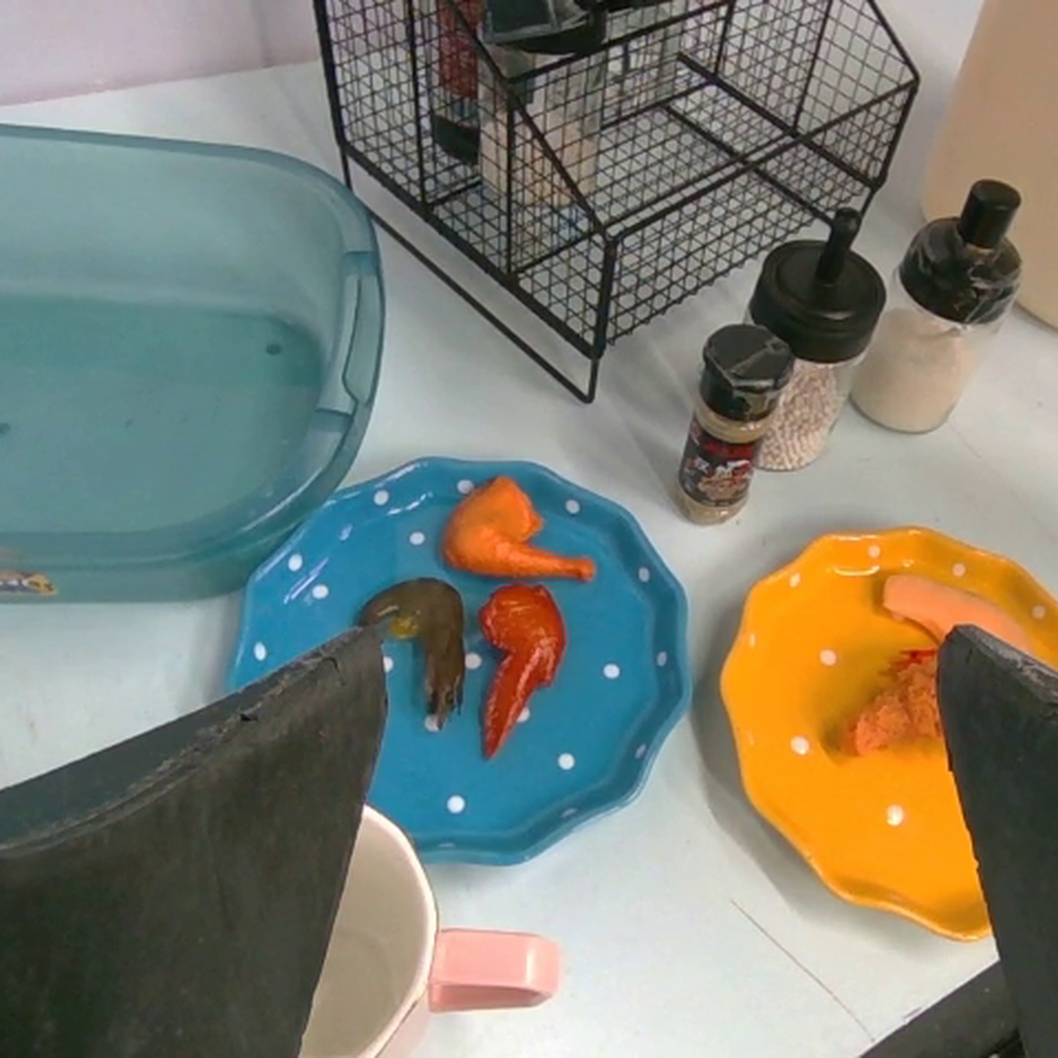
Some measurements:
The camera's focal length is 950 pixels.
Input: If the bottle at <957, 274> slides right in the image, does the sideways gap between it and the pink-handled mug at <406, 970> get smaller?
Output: no
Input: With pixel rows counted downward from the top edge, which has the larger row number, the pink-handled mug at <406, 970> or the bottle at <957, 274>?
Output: the pink-handled mug
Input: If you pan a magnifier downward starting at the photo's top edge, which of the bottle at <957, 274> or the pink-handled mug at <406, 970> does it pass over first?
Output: the bottle
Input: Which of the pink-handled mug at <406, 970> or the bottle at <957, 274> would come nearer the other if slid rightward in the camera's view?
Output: the pink-handled mug
